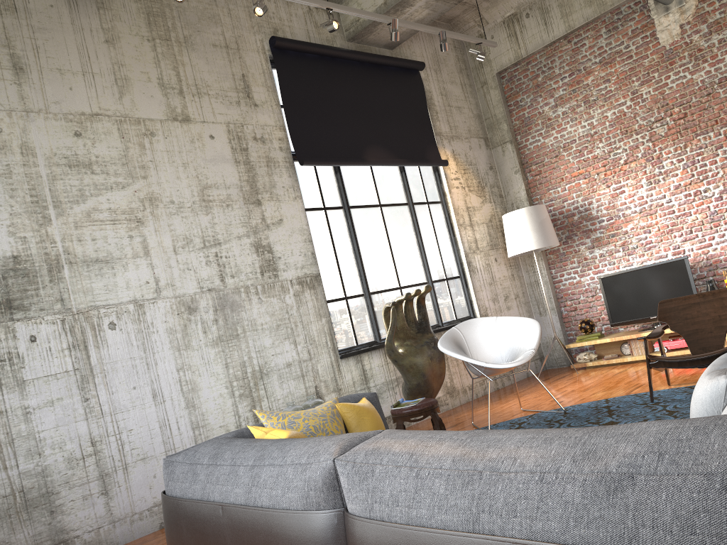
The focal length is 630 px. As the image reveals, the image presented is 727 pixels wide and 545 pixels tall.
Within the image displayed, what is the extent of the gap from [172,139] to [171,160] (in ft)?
0.68

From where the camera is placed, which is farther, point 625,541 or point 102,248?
point 102,248

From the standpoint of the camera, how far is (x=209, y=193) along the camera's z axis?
6.01 meters

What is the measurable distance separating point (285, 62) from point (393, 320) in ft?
10.2

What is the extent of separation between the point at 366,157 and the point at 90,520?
479 centimetres

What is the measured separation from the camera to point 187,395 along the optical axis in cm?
546

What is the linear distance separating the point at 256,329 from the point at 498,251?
4.24 metres

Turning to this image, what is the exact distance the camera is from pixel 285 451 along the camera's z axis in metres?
2.31

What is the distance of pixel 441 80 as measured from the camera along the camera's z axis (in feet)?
29.1

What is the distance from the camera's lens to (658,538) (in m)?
1.16

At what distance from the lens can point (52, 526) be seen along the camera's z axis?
4.58 metres

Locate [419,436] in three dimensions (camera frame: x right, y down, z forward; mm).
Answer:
(167, 425, 1859)

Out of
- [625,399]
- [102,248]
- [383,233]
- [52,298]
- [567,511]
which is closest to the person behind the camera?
[567,511]

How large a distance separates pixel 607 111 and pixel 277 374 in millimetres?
5468

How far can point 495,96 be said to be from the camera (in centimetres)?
918

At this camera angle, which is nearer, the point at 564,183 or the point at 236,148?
the point at 236,148

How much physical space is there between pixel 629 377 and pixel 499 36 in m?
5.16

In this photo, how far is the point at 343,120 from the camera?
7.38 meters

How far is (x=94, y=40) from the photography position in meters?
5.55

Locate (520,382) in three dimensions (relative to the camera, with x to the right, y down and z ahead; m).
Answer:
(2.12, 1.21, 8.52)

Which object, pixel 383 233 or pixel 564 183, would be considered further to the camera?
pixel 564 183

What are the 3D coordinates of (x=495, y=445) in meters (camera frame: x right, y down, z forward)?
(0.34, 0.39, 1.61)

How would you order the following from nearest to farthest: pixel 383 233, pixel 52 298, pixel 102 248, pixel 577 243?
1. pixel 52 298
2. pixel 102 248
3. pixel 383 233
4. pixel 577 243
